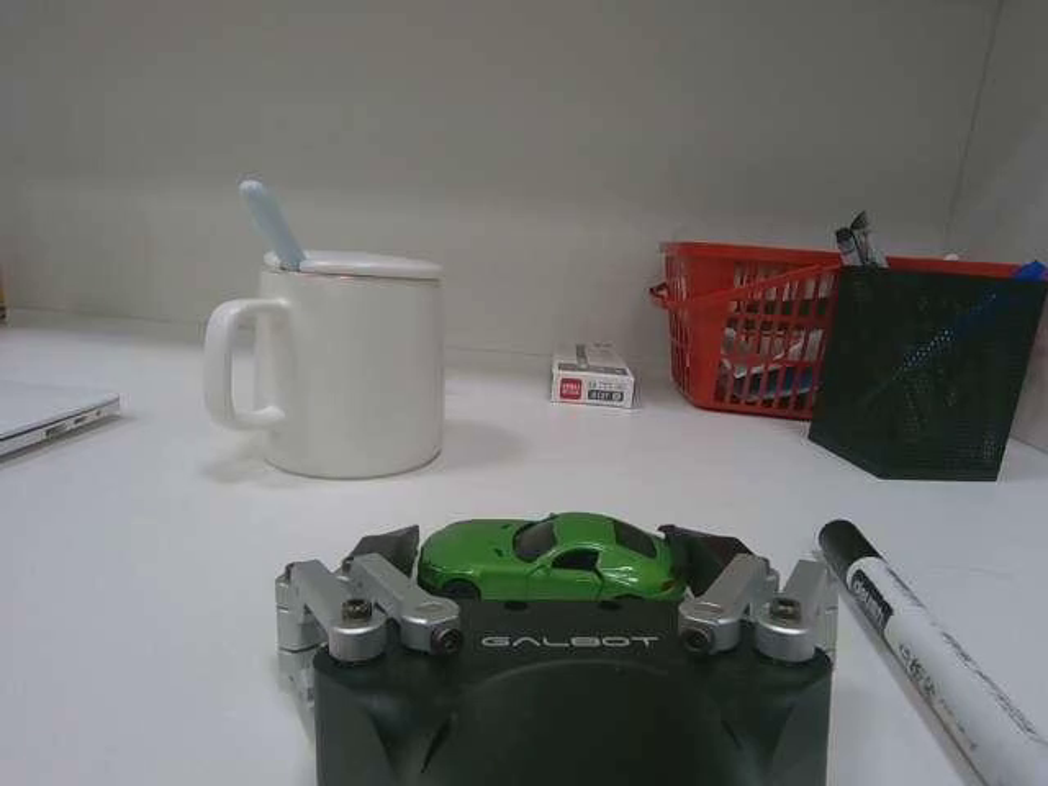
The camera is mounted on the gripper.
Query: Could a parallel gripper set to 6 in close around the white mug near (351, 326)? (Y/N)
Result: Y.
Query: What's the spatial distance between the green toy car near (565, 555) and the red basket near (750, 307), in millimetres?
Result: Roughly 296 mm.
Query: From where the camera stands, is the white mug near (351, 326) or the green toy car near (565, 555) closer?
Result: The green toy car.
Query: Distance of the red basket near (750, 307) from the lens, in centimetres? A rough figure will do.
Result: Roughly 42 cm.
